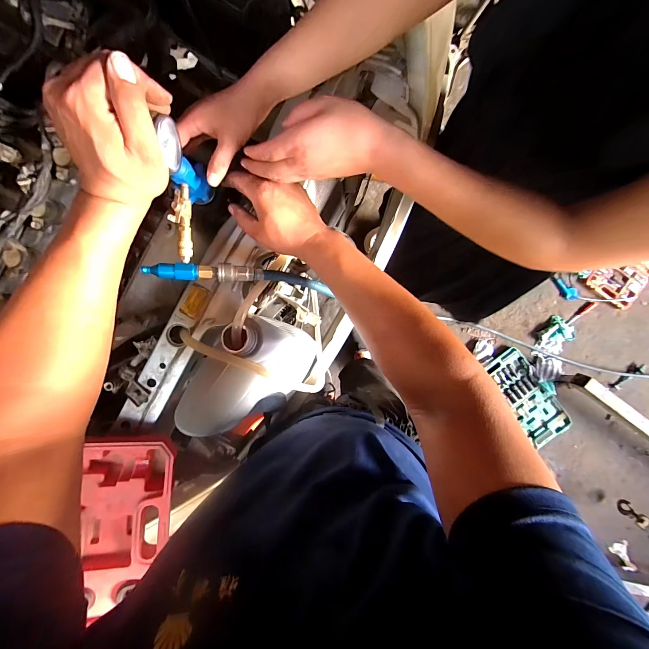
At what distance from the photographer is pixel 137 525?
448mm

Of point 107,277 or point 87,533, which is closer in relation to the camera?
point 107,277

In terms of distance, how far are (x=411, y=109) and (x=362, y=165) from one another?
313mm

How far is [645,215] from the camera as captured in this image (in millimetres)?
412

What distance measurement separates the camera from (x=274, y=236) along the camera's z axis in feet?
1.229

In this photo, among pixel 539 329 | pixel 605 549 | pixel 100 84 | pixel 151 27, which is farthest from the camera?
pixel 605 549

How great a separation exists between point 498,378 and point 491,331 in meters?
0.236

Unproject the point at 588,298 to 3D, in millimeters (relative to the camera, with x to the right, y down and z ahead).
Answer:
(1250, -123, 1381)

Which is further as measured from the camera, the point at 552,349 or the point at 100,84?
the point at 552,349

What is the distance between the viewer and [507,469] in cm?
23.9

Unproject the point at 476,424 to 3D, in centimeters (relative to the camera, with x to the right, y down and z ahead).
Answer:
(13.9, 9.1, 26.6)

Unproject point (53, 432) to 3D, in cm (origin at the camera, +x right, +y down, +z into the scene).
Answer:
(-23.5, 9.4, 25.3)

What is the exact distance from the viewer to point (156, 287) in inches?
24.60

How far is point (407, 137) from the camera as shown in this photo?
0.289m

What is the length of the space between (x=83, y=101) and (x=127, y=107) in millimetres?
29

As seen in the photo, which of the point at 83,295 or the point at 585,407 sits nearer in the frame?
the point at 83,295

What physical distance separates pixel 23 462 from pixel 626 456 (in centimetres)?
228.6

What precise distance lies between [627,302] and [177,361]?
1812 millimetres

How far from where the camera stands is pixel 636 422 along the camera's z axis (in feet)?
4.186

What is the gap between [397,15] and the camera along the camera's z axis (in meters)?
0.325

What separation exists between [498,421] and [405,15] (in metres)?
0.445

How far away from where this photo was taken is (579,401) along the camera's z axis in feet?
4.780

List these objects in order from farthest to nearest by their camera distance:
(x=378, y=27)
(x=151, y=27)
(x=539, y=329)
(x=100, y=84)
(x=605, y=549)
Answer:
(x=605, y=549) → (x=539, y=329) → (x=151, y=27) → (x=378, y=27) → (x=100, y=84)
